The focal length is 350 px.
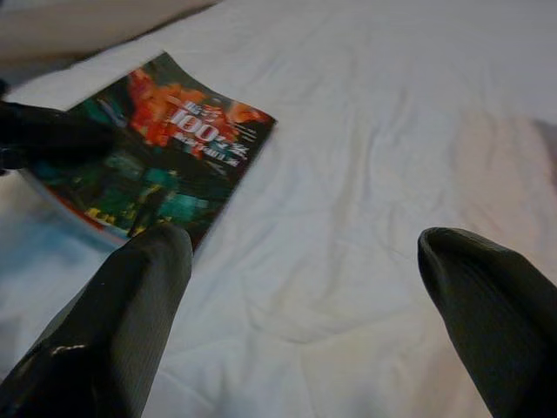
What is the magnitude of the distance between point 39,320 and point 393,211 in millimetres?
270

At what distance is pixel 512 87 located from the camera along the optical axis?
1.547 feet

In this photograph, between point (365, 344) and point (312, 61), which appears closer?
point (365, 344)

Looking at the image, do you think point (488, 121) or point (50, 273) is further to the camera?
point (488, 121)

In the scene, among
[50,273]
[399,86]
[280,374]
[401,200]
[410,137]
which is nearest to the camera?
[280,374]

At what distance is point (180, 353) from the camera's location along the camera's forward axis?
21.6cm

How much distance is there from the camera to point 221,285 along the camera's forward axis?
24.3cm

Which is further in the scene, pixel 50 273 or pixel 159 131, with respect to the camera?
pixel 159 131

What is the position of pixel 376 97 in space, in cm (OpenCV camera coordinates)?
(12.4, -13.6, 43.7)

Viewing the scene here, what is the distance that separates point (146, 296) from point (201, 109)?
307 mm

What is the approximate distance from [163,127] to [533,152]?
0.373 metres

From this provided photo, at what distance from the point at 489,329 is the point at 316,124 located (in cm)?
33.3

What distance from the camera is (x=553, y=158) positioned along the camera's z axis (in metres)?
0.359

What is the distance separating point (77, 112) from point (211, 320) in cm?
19.3

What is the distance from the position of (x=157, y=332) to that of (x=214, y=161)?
0.250m

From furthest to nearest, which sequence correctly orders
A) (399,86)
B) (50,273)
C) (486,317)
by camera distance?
(399,86)
(50,273)
(486,317)

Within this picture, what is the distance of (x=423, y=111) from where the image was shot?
417 millimetres

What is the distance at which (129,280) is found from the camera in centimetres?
6.7

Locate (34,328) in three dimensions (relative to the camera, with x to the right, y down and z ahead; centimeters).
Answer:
(-15.6, 7.8, 23.0)

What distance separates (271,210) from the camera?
292mm

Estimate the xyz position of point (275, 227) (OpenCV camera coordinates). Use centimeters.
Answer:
(-0.1, 1.6, 28.0)

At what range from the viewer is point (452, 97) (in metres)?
0.445

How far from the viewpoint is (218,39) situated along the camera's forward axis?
54.9 centimetres
